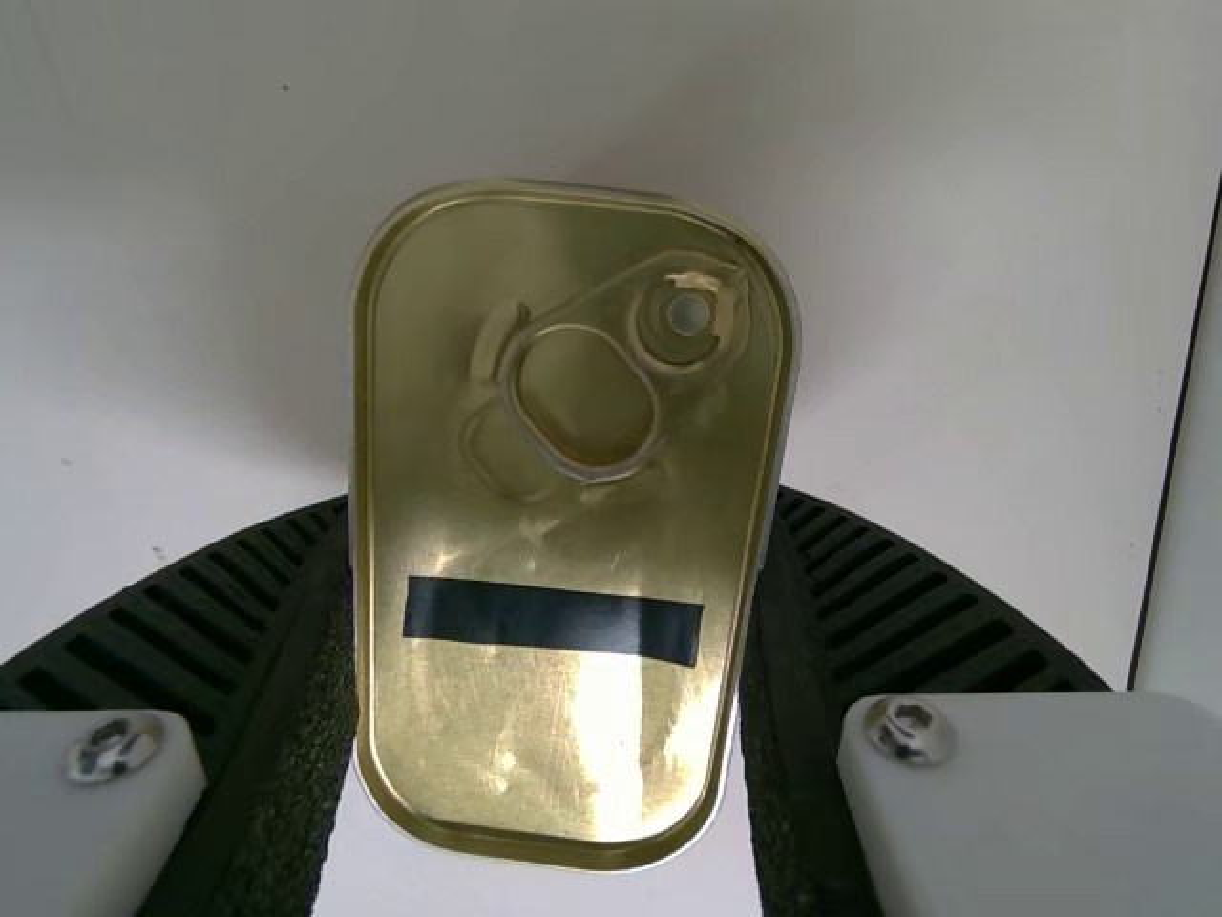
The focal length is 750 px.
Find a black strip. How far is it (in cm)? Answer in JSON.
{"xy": [447, 610], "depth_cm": 9.5}
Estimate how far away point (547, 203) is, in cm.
8.5
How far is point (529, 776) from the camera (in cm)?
9.9
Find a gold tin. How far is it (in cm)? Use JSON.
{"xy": [579, 352], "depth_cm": 8.8}
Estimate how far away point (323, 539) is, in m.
0.100
